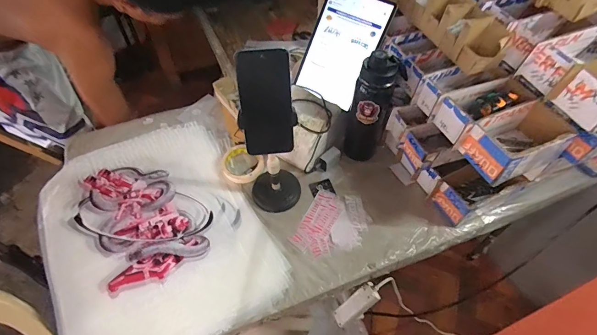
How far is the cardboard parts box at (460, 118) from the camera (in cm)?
66.0
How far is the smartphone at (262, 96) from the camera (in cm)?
51.7
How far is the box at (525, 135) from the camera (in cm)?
62.1
